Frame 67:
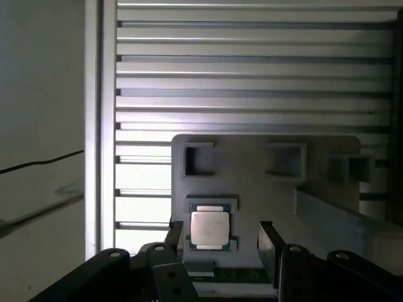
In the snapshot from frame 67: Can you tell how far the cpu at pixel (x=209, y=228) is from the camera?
approx. 27.4cm
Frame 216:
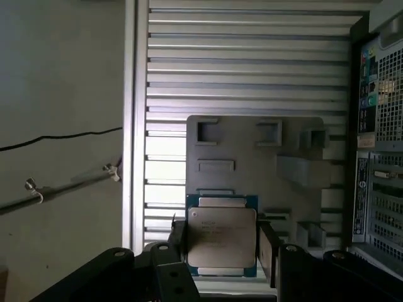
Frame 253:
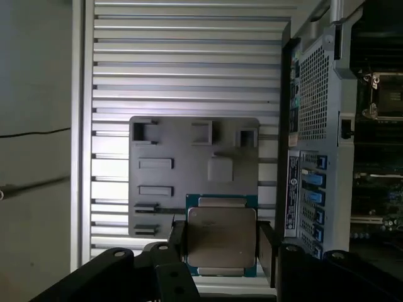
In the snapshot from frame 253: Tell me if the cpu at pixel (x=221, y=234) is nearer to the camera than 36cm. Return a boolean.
true
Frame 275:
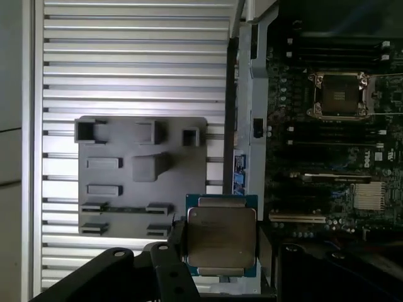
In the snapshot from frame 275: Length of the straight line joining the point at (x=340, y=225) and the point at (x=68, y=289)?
approx. 42.4cm
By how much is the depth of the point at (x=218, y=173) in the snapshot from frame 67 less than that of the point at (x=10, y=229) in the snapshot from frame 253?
101.3cm
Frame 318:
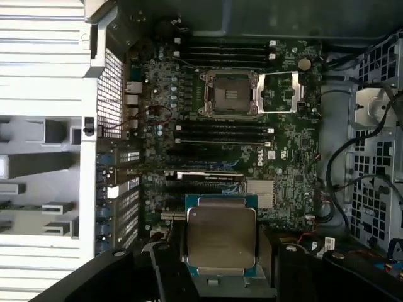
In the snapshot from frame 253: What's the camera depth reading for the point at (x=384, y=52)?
approx. 38.8cm
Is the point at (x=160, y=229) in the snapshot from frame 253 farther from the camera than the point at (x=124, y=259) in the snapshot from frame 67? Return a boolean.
true
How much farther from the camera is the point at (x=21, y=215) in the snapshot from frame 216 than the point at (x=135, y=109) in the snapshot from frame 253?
84.3cm
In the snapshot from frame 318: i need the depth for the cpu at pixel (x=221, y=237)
approx. 15.6cm
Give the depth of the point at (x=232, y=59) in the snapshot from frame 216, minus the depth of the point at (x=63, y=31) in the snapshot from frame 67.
-71.7cm
